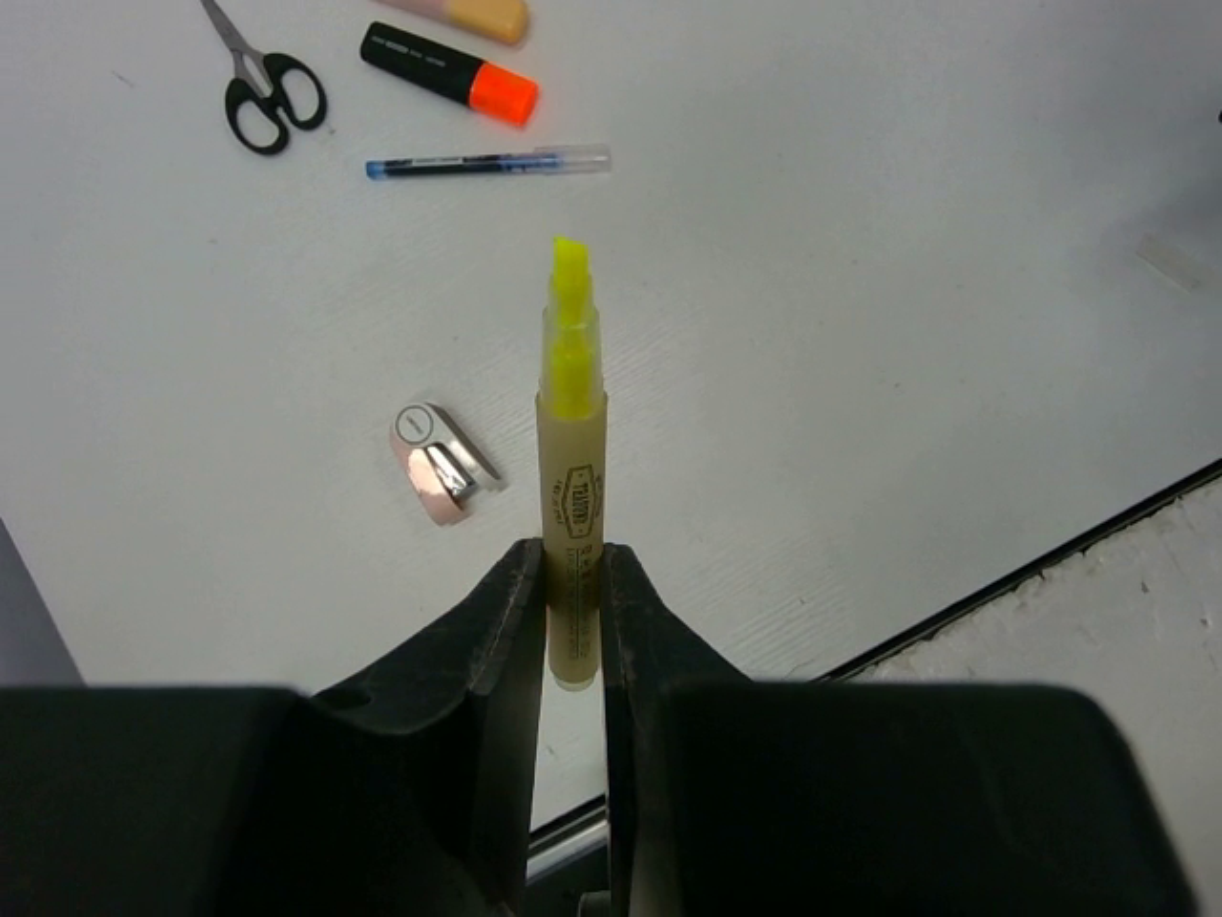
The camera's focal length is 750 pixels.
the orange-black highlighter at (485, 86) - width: 26 mm
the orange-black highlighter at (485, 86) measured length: 107 mm
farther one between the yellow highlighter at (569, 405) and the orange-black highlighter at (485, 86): The orange-black highlighter
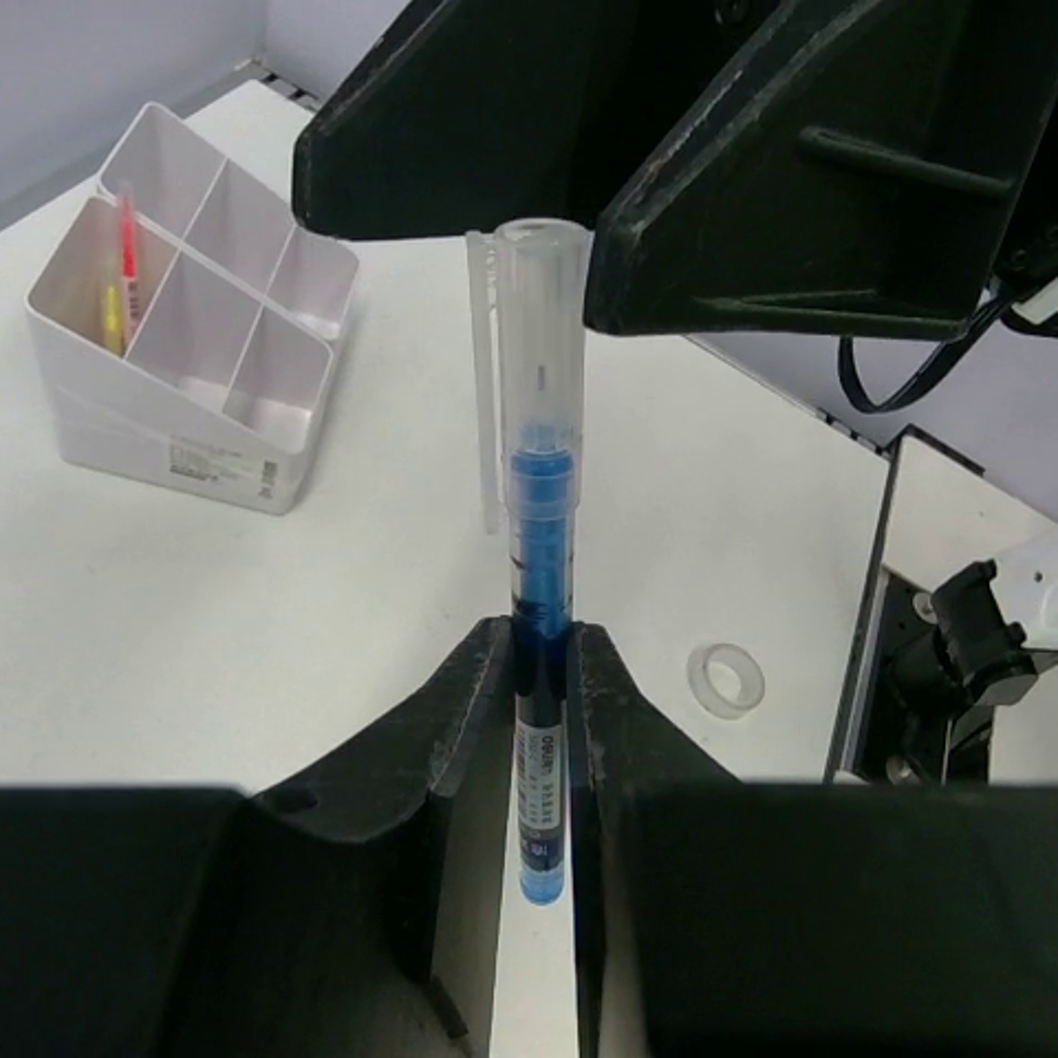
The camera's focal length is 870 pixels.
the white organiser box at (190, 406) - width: 171 mm
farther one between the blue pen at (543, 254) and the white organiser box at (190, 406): The white organiser box
